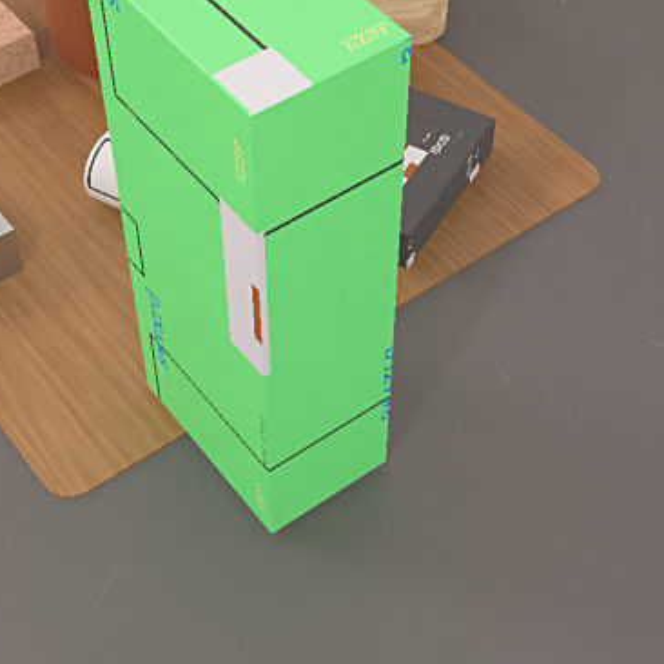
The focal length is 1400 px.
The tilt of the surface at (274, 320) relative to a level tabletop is 90 deg.
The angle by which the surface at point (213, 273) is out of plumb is 0 deg.
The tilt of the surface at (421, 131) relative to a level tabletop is 0 deg.
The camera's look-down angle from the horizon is 51 deg.
